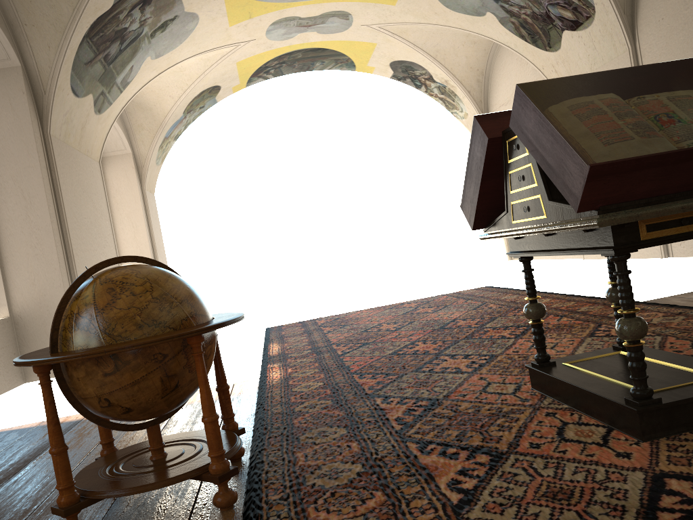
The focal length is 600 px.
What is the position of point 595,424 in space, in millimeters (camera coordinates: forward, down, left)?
(3401, 866, -1413)

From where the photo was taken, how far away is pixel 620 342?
4.31 metres

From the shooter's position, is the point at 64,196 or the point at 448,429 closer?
the point at 448,429

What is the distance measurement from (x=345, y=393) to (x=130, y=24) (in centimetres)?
960

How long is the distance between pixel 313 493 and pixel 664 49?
11176mm

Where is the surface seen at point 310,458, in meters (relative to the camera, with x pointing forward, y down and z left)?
(3.68, 1.14, 0.22)

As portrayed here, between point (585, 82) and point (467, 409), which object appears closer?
point (585, 82)

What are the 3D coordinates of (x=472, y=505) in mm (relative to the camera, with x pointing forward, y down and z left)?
(2688, 1045, -562)

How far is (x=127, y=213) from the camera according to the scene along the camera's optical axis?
17848 mm

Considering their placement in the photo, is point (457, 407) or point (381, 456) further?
point (457, 407)

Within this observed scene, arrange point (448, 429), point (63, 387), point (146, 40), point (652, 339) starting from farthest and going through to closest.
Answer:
point (146, 40) → point (652, 339) → point (448, 429) → point (63, 387)

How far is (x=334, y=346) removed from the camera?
26.1 ft

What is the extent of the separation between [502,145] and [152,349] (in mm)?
2451

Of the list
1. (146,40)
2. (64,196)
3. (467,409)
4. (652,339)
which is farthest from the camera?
(146,40)

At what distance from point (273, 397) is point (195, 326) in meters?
2.49

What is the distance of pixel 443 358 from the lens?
19.5ft

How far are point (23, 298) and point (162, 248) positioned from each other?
9.57 metres

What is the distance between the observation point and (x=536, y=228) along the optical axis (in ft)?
11.4

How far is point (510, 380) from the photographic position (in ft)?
15.3

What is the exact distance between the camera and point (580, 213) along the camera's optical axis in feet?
9.92

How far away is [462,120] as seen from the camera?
2076cm

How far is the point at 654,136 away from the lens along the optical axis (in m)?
2.84

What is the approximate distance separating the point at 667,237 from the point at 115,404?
2.97 metres
